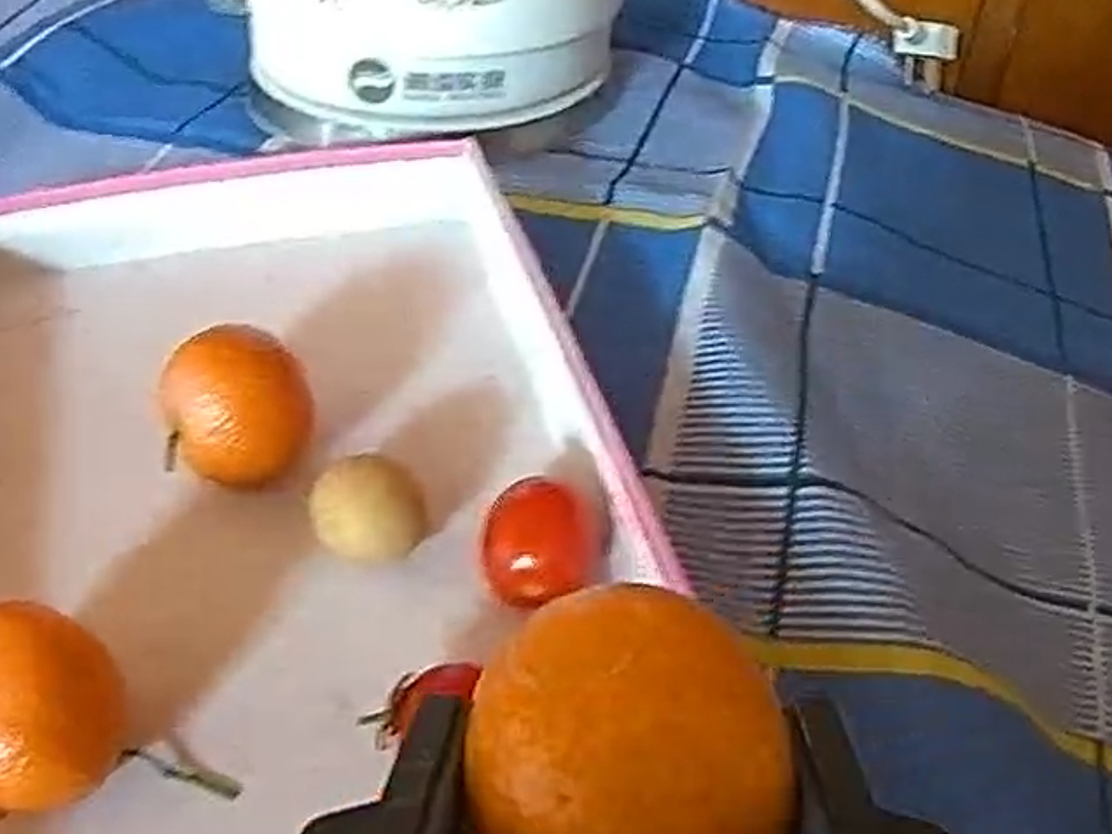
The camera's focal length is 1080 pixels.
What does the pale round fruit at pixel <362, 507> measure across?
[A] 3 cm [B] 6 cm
[A]

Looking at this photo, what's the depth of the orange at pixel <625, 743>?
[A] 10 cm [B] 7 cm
[A]

